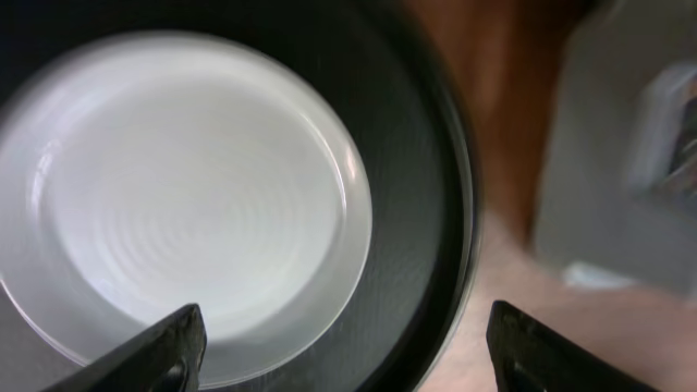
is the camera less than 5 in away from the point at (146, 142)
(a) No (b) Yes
a
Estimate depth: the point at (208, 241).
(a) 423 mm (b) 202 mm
b
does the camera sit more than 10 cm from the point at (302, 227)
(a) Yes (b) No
a
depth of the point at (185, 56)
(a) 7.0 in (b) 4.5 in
a
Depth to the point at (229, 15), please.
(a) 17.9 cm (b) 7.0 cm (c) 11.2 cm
a
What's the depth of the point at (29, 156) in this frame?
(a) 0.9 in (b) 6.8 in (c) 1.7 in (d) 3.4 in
b
